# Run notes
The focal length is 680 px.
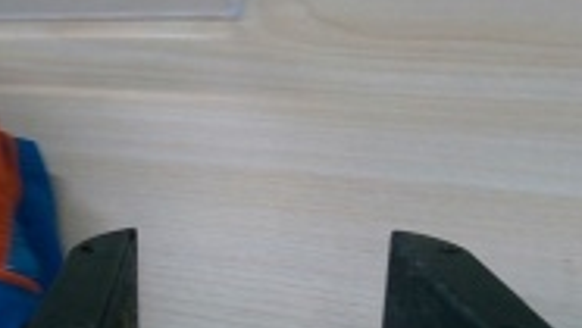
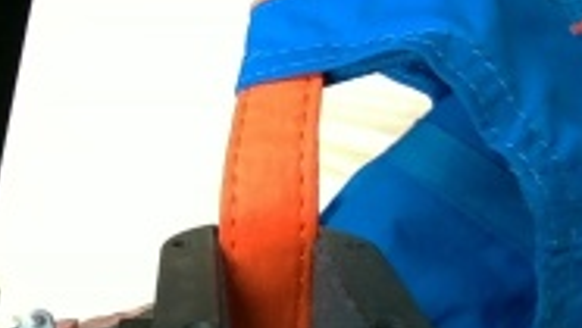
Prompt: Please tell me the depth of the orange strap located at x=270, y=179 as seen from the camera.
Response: Maybe 11 centimeters.

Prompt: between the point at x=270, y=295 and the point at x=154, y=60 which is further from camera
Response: It's the point at x=154, y=60.

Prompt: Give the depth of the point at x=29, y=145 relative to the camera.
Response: It's 56 centimeters away.

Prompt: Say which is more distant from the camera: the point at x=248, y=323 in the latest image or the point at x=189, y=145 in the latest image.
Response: That's the point at x=189, y=145 in the latest image.

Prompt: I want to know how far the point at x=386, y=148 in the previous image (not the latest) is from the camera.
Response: 18 centimeters.

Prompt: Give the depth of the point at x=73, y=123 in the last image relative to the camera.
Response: About 53 centimeters from the camera.

